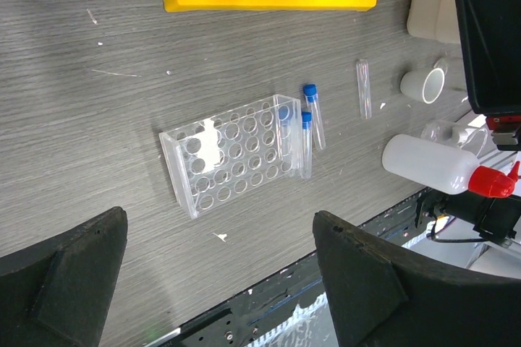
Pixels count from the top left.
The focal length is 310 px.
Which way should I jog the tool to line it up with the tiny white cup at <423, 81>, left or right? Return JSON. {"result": "right"}
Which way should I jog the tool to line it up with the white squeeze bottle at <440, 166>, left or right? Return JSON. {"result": "right"}
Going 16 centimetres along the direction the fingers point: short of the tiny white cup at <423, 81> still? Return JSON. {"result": true}
